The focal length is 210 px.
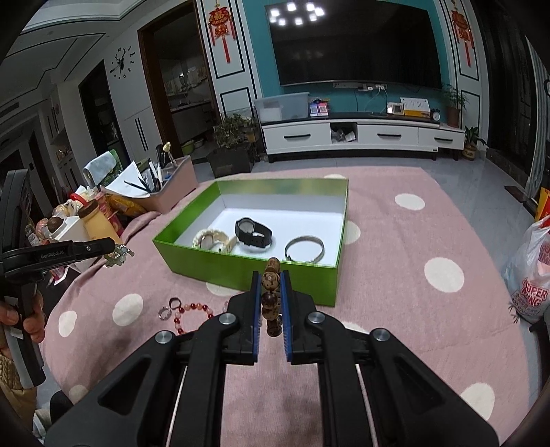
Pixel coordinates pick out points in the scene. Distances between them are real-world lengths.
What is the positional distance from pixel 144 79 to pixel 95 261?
2.647 metres

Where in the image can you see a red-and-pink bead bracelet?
[193, 309]

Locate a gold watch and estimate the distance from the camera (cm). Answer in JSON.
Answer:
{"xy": [213, 239], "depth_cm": 36.6}

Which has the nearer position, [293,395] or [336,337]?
[336,337]

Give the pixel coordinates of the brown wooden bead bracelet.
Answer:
(270, 292)

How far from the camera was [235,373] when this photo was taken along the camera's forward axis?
0.610ft

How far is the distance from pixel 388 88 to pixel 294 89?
37.03 inches

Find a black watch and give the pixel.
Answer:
[253,232]

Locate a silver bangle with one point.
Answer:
(304, 248)

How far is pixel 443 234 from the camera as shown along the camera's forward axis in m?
0.284

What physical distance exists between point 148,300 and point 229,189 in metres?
0.276

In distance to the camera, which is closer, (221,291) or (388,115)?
(221,291)

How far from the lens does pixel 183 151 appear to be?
9.638 ft

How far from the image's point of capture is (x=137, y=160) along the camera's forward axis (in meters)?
2.622

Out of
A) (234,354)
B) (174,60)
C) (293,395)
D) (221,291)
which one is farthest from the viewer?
(174,60)

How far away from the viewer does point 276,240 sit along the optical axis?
14.08 inches

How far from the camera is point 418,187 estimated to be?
41.7cm

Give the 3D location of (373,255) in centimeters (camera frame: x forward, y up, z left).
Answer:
(28.9, -4.8, -15.2)

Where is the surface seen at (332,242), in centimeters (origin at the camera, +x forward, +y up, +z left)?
(32.9, -3.1, -9.7)

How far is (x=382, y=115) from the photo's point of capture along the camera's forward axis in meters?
1.554

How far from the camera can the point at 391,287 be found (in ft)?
0.776

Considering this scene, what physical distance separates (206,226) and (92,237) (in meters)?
0.294
